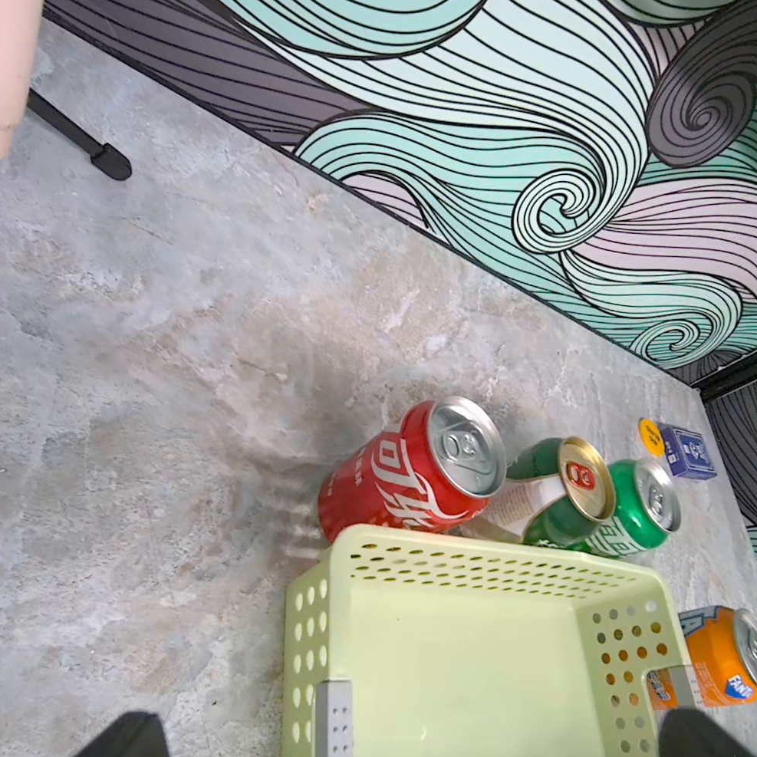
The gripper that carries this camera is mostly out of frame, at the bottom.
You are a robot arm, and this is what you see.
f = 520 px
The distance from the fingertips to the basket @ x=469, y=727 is 27.5 centimetres.
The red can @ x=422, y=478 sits 16.6 centimetres from the gripper's fingertips.
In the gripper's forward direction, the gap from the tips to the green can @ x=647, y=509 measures 24.1 centimetres.
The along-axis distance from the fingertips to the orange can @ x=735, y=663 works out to 19.3 centimetres.
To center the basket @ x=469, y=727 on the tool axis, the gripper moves 3.8 centimetres to the right and 22.0 centimetres down.
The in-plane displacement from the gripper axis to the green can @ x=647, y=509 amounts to 16.6 centimetres to the right and 11.4 centimetres down.
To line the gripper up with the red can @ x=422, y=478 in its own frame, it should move 0.6 centimetres to the right and 4.3 centimetres down.
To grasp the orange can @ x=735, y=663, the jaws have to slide right.
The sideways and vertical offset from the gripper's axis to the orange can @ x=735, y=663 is 22.6 centimetres to the right and 20.1 centimetres down.
